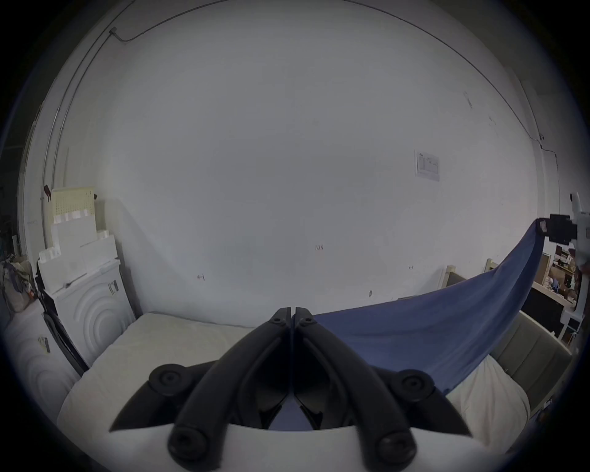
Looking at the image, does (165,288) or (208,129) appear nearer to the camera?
(208,129)

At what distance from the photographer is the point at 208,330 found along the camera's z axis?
2.545ft

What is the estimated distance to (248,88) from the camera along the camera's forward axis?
0.69 meters

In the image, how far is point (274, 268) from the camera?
2.896 feet

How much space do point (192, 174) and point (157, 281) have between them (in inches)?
28.46

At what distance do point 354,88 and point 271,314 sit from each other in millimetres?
1377

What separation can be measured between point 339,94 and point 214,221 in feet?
3.11

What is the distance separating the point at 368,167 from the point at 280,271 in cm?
70.5

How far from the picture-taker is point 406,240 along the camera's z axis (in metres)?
0.88

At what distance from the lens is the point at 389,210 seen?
0.85 meters

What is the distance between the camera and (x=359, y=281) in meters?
0.92

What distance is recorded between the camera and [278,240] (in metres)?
0.85

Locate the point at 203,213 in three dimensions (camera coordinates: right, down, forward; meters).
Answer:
(-0.472, -0.122, 0.813)

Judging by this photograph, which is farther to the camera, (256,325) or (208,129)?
(256,325)

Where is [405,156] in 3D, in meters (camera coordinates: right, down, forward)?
(0.619, -0.449, 0.785)

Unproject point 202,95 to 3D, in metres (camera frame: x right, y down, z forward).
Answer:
(-0.519, -0.795, 0.673)

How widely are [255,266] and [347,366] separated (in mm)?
859

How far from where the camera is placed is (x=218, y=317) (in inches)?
36.54

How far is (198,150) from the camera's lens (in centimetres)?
74.5

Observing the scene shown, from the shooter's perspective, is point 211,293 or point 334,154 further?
point 211,293

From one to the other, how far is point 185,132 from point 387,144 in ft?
3.62
